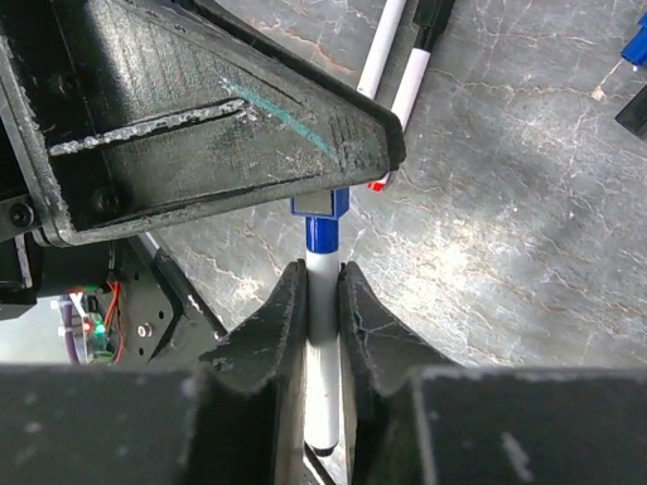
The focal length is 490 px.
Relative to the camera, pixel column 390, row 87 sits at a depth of 9.7 inches.
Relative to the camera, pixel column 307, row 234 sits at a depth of 5.0 inches.
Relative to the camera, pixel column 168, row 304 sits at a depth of 13.8 inches.
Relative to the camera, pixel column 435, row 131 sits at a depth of 9.2 inches.
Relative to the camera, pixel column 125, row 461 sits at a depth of 1.2 inches.
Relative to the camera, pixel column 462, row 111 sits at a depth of 8.9 inches.
